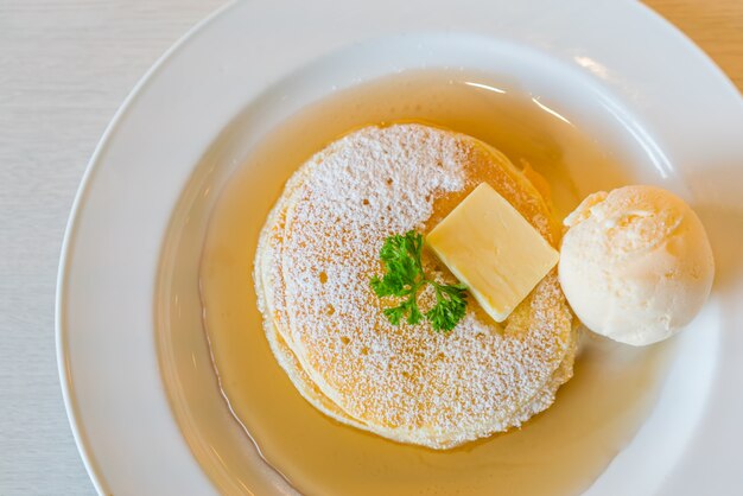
The range from the camera to the vanilla ice cream scoop @ column 635, row 264 is 277 millimetres.
The z-distance from the camera to the square pat of butter @ column 493, row 250 is 293 millimetres.
The image puts the pancake @ column 354, row 319 at a depth of 297 millimetres.
The actual distance between the square pat of butter @ column 493, row 250 and the parsley sprig @ column 412, row 284 is close to 29 millimetres.
The z-distance from the camera to the parsley sprig @ column 412, row 284 is 290 millimetres.
